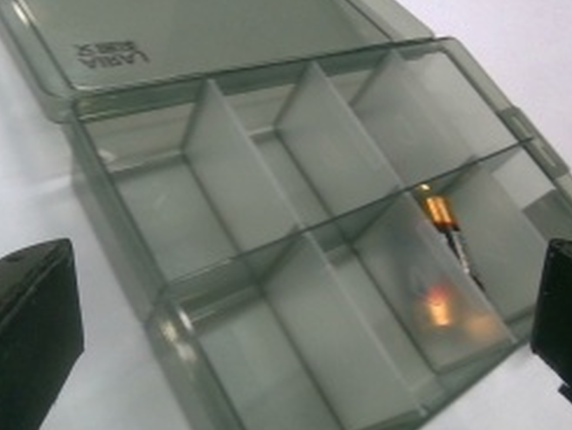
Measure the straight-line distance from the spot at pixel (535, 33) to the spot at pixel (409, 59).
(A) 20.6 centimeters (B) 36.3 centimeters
A

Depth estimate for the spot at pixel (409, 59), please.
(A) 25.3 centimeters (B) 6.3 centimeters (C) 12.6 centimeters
A

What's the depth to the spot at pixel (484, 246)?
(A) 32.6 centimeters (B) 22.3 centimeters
B

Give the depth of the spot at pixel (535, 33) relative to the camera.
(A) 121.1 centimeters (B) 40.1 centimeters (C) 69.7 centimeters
B

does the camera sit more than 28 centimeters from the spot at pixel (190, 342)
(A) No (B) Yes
A

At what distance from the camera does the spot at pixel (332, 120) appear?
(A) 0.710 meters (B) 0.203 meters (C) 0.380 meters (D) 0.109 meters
B

